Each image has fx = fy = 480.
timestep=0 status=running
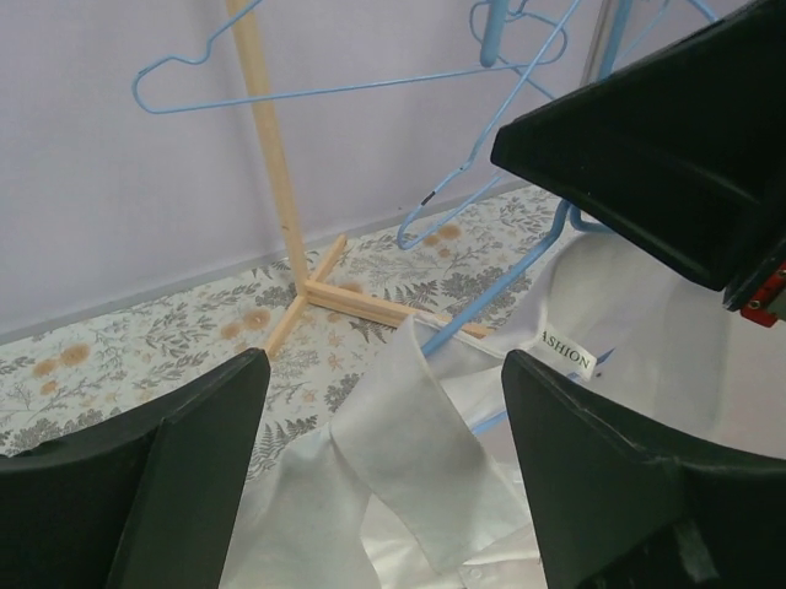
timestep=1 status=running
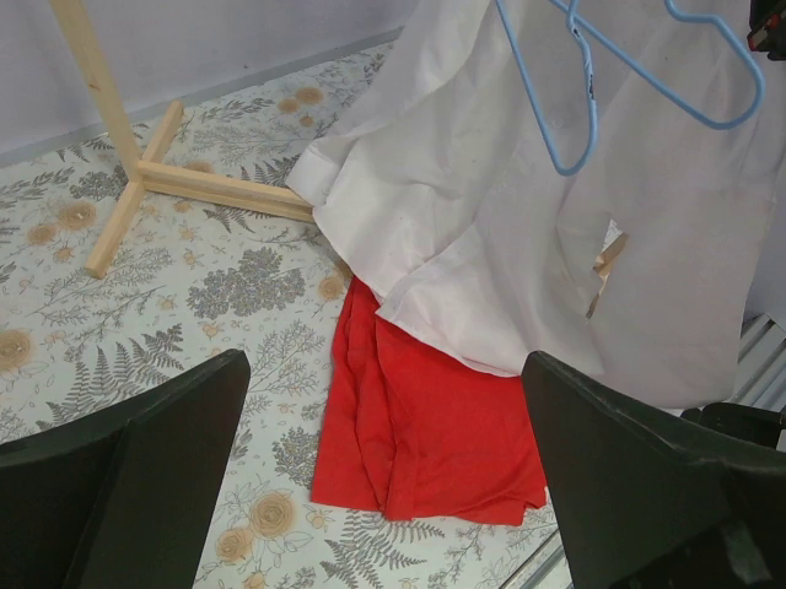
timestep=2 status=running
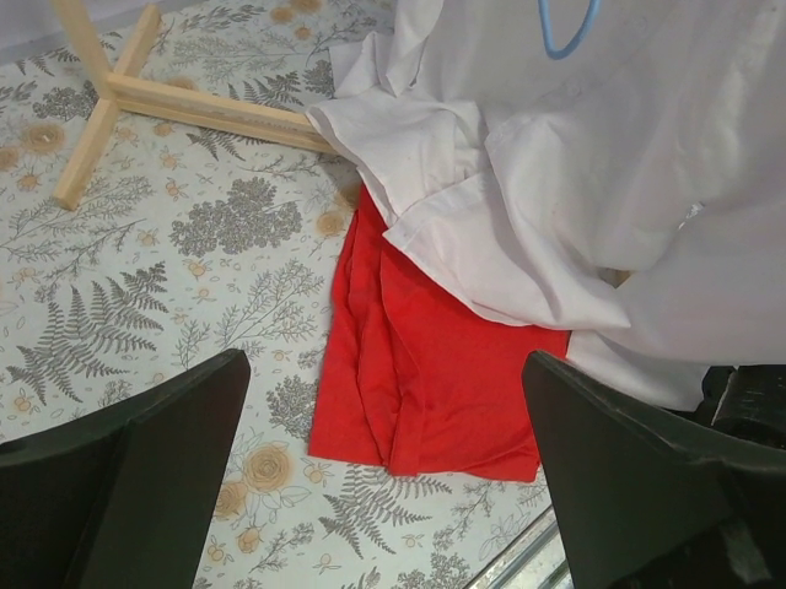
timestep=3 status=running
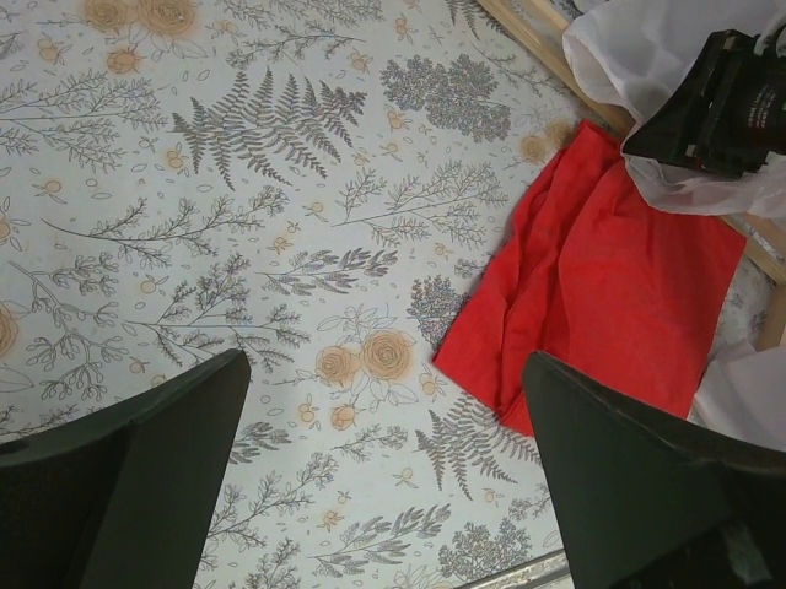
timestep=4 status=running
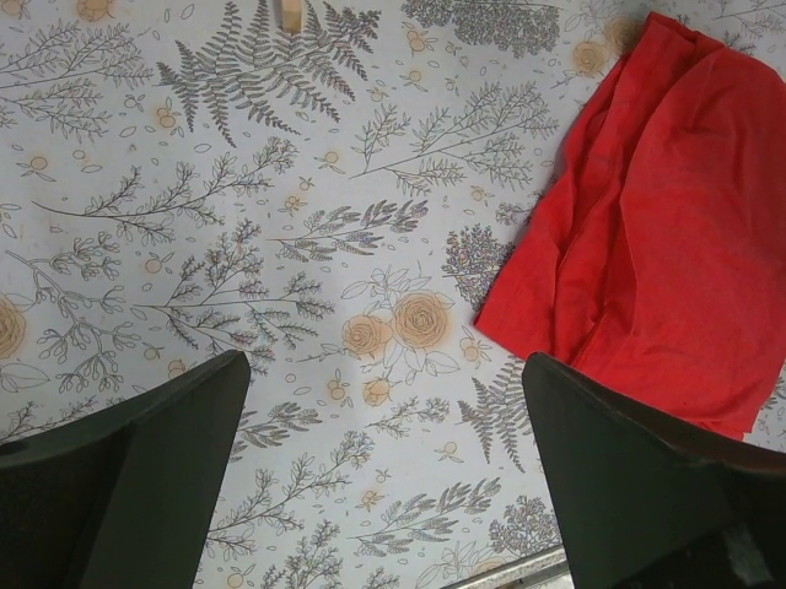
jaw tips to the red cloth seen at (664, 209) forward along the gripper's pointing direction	20.0 centimetres
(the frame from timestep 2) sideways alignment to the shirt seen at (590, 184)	right by 20.2 centimetres
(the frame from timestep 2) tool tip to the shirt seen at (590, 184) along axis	31.8 centimetres
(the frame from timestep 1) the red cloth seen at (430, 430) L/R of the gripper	right
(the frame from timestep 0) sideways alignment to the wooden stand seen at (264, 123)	left by 13.6 centimetres
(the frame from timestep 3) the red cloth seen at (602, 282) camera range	43.3 centimetres
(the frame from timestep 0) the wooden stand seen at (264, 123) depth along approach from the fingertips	39.3 centimetres
